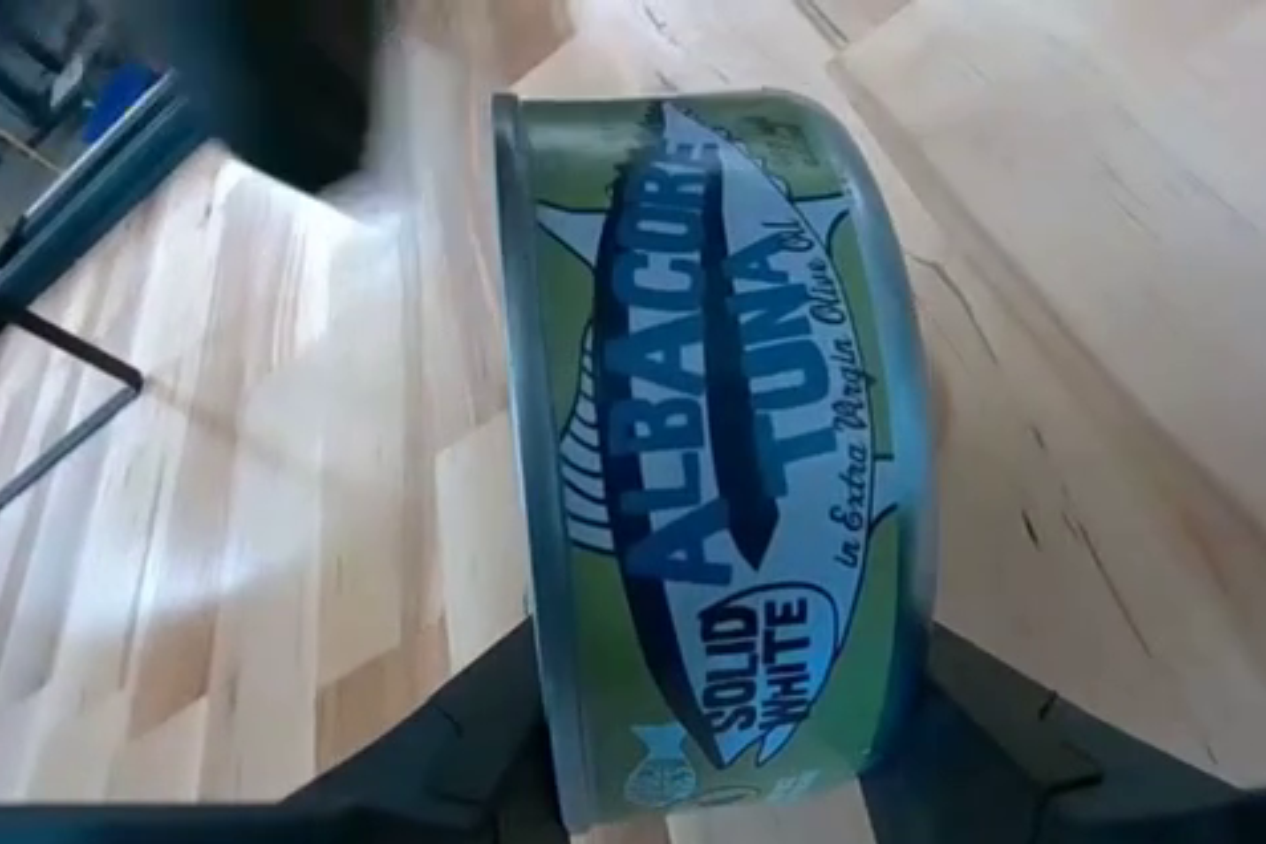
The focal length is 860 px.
1. How long is the can in reality? (Unit: centimeters)
Approximately 6.5 cm.
2. How wide does the hand have to open to take the can? (Unit: centimeters)
Approximately 3.3 cm.
3. Estimate the camera's range to the can. (Unit: centimeters)
Roughly 6.7 cm.
